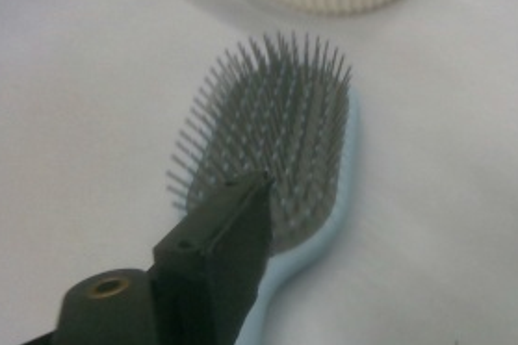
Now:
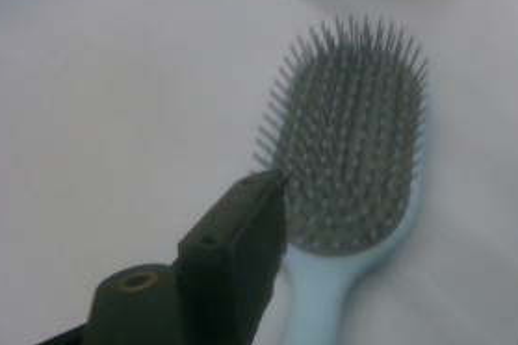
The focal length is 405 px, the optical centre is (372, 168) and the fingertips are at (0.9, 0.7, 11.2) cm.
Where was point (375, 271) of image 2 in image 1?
[303, 273]
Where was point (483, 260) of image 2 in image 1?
[419, 258]
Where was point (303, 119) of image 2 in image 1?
[236, 133]
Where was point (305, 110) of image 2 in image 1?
[238, 124]
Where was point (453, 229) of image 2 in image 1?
[385, 227]
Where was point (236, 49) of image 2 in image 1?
[159, 71]
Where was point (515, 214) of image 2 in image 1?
[450, 211]
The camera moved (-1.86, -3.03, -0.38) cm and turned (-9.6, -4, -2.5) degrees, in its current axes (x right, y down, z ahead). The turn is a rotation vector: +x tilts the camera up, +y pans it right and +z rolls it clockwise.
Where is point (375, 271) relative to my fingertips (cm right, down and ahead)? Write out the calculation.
Match in image 1: (303, 273)
Lens distortion: small
With the camera's turn undone = (303, 273) rotated by (9.6, 4, 2.5) degrees = (330, 200)
Parallax in y = 200 - 271 = -71 px
Pixels from centre = 200 - 168 = 32 px
Depth = (focal length * move down - pixels from centre * move ahead) / parallax = (405 * (-3.03) - 32 * (-0.38)) / (-71) = (-1227.15 - (-12.16)) / (-71) = -1214.99 / (-71) = 17.1 cm
Right of the camera = (x - centre x) * depth / focal length = (375 - 372) * 17.1 / 405 = 0.1 cm
Down from the camera = (y - centre y) * depth / focal length = (271 - 168) * 17.1 / 405 = 4.3 cm
From the fingertips = (right, down, depth) - fingertips = (0.1, 4.3, 17.1) - (0.9, 0.7, 11.2) = (-0.8, 3.6, 5.9) cm
If I closed now, would that point be between the fingertips? no
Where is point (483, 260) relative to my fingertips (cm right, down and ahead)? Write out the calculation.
Match in image 1: (419, 258)
Lens distortion: small
With the camera's turn undone = (419, 258) rotated by (9.6, 4, 2.5) degrees = (444, 192)
Parallax in y = 192 - 260 = -68 px
Pixels from centre = 192 - 168 = 24 px
Depth = (focal length * move down - pixels from centre * move ahead) / parallax = (405 * (-3.03) - 24 * (-0.38)) / (-68) = (-1227.15 - (-9.12)) / (-68) = -1218.03 / (-68) = 17.9 cm
Right of the camera = (x - centre x) * depth / focal length = (483 - 372) * 17.9 / 405 = 4.9 cm
Down from the camera = (y - centre y) * depth / focal length = (260 - 168) * 17.9 / 405 = 4.1 cm
From the fingertips = (right, down, depth) - fingertips = (4.9, 4.1, 17.9) - (0.9, 0.7, 11.2) = (4.0, 3.4, 6.7) cm
If I closed now, would that point be between the fingertips? no
